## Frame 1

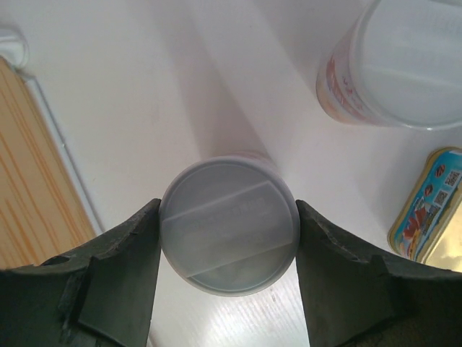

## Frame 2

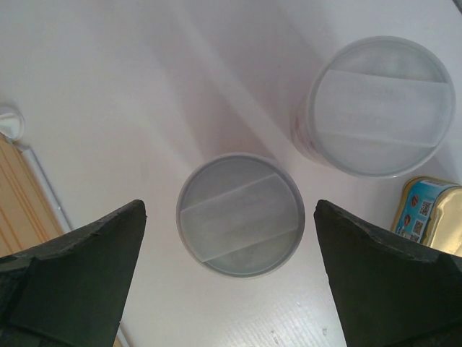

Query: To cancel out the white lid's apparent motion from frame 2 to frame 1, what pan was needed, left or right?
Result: left
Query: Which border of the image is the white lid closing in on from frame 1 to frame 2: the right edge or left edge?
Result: right edge
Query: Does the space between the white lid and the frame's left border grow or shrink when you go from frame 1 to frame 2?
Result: grow
